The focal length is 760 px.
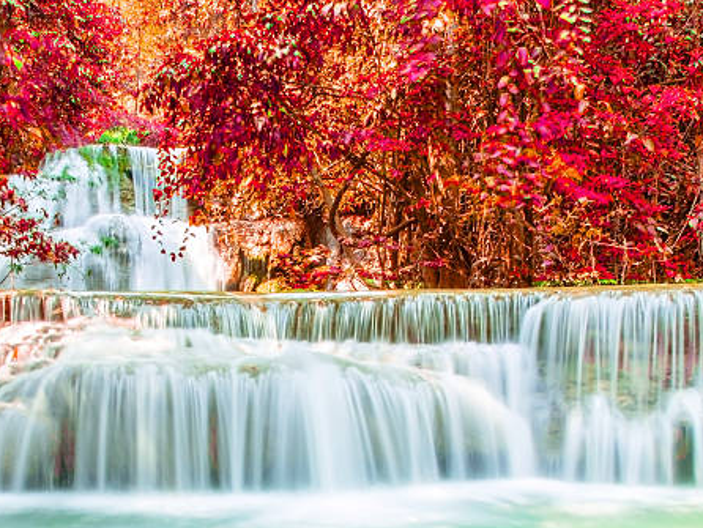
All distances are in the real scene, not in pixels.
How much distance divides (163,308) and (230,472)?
1.81 metres

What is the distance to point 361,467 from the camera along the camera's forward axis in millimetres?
5599

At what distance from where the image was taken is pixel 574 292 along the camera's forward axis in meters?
6.46

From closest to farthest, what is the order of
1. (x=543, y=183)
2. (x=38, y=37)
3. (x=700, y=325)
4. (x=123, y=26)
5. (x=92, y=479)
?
(x=92, y=479) → (x=700, y=325) → (x=543, y=183) → (x=38, y=37) → (x=123, y=26)

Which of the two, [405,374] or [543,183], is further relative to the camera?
[543,183]

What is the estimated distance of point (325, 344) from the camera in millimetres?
6647

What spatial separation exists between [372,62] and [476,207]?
2.75m

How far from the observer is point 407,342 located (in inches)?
262

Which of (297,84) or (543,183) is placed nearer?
(297,84)

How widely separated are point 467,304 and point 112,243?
7257 mm

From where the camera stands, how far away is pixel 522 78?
754 centimetres

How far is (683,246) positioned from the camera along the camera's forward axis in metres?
9.52

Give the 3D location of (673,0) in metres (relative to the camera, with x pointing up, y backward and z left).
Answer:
(2.91, -8.83, -3.57)

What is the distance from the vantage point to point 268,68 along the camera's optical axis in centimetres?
408

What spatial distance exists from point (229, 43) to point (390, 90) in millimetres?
4573

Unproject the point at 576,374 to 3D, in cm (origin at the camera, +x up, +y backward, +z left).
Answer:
(-89, -622, -181)

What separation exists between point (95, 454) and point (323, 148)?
411 centimetres

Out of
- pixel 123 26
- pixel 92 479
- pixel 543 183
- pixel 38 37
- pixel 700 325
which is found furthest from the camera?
pixel 123 26

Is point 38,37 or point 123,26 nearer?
point 38,37

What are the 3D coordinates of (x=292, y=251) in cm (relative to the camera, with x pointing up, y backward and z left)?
(19, -1183, 92)

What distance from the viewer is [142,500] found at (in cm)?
507

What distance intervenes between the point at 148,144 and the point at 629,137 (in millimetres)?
16329

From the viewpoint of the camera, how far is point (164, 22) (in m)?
17.3
